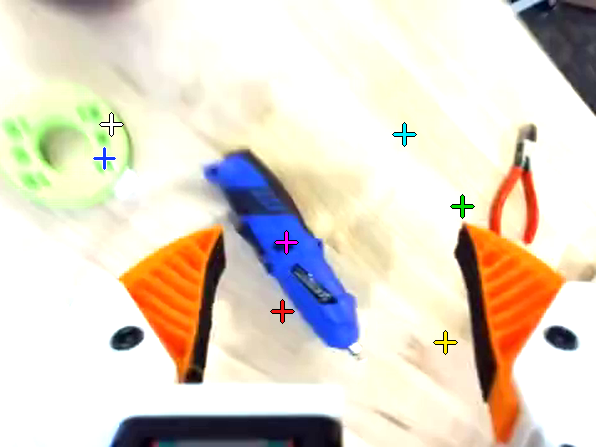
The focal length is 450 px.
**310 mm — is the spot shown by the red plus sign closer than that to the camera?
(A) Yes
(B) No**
B

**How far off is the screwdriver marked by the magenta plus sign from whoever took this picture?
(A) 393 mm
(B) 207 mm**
A

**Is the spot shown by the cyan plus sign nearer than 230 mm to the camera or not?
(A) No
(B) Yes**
A

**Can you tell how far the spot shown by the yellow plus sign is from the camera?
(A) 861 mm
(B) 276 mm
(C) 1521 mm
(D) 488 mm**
D

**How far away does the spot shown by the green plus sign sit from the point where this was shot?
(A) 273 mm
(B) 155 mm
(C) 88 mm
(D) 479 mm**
D

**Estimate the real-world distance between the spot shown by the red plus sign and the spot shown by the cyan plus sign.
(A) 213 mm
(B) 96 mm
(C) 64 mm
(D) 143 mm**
A

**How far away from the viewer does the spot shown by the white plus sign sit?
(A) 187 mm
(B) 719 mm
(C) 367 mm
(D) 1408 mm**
C

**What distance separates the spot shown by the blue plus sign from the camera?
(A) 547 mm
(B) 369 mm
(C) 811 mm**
B

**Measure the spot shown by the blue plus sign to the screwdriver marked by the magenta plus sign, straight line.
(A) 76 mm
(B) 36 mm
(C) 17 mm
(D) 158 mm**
D

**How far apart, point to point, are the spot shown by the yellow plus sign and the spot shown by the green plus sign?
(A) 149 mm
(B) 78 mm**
A

